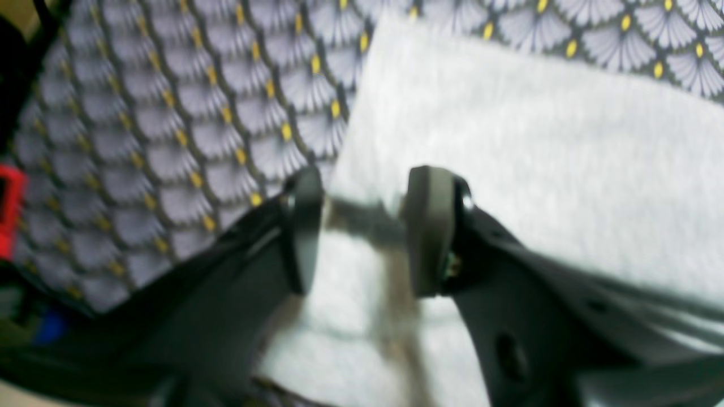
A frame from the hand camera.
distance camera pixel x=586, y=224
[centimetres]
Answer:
I'd say 13.7 centimetres.
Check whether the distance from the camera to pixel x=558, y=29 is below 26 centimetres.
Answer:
yep
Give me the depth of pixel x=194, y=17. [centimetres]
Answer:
Around 18.1 centimetres.
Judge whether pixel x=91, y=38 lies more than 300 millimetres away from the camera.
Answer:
nope
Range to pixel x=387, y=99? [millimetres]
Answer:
The depth is 154 millimetres.
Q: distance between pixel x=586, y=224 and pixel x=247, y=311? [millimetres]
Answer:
Around 142 millimetres, point to point.
